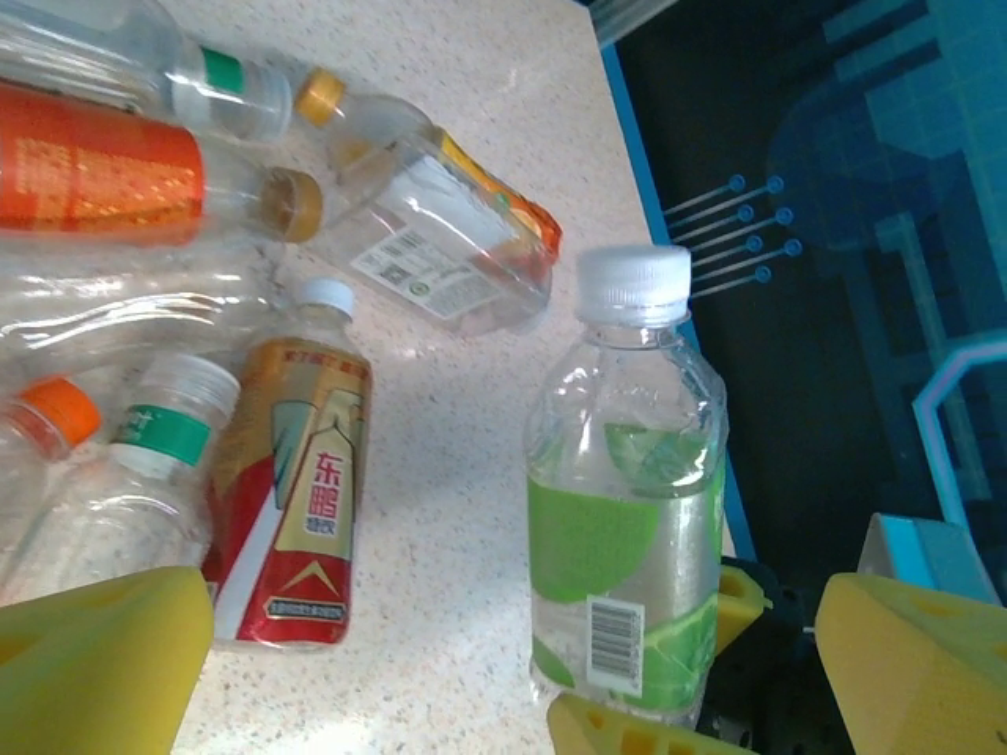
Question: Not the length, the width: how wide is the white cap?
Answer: approx. 2.2 centimeters

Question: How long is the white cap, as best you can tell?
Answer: approx. 3.1 centimeters

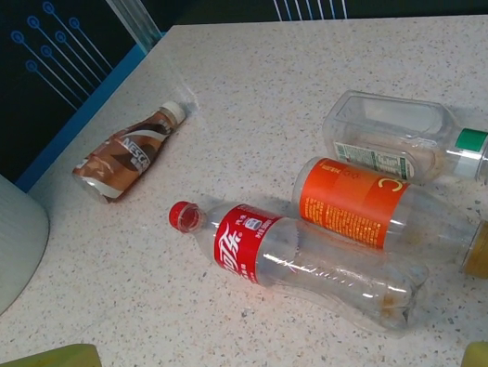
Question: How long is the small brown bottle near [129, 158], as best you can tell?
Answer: approx. 16.4 centimeters

